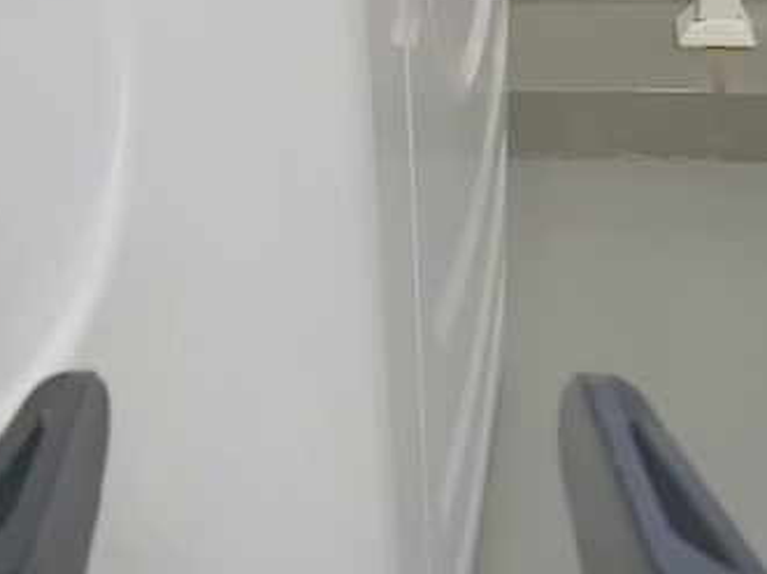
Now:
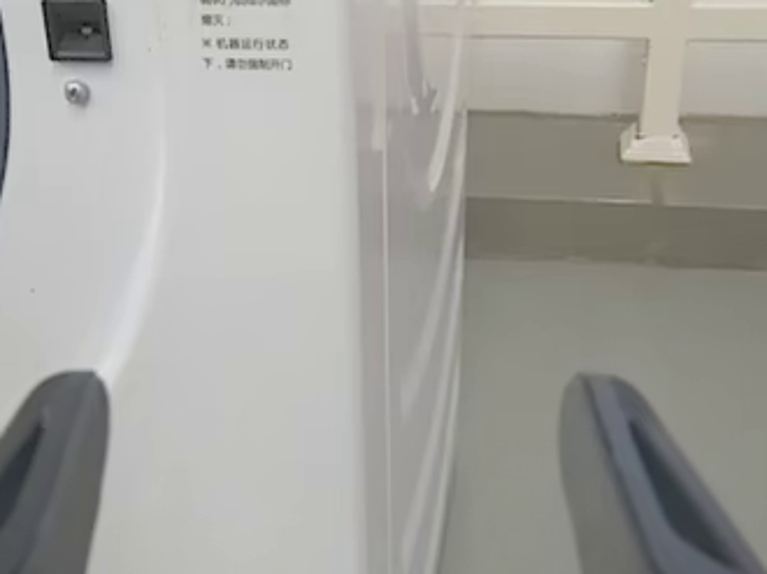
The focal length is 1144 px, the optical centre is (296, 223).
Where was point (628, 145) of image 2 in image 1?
[686, 28]
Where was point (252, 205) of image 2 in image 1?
[239, 97]
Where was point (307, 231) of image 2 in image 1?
[310, 127]
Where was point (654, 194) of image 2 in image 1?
[715, 81]
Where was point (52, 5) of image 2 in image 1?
out of view
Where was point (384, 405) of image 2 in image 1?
[416, 335]
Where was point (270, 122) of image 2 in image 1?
out of view
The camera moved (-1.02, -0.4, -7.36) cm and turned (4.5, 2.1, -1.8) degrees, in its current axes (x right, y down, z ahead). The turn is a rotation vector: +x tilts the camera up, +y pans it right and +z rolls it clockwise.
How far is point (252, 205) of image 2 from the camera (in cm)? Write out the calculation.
Match in image 1: (239, 97)
Lens distortion: small
Without the rotation = (239, 97) rotated by (-4.5, -2.1, 1.8) degrees = (200, 185)
Disparity in x = 200 - 252 = -52 px
Pixels from centre = 200 - 296 = -96 px
Depth = (focal length * move right - pixels from centre * move ahead) / disparity = (1144 * (-1.02) - (-96) * (-7.36)) / (-52) = (-1166.88 - 706.56) / (-52) = -1873.44 / (-52) = 36.0 cm
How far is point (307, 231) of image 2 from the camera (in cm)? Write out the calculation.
Match in image 1: (310, 127)
Lens distortion: small
Without the rotation = (310, 127) rotated by (-4.5, -2.1, 1.8) degrees = (270, 217)
Disparity in x = 270 - 307 = -37 px
Pixels from centre = 270 - 296 = -26 px
Depth = (focal length * move right - pixels from centre * move ahead) / disparity = (1144 * (-1.02) - (-26) * (-7.36)) / (-37) = (-1166.88 - 191.36) / (-37) = -1358.24 / (-37) = 36.7 cm
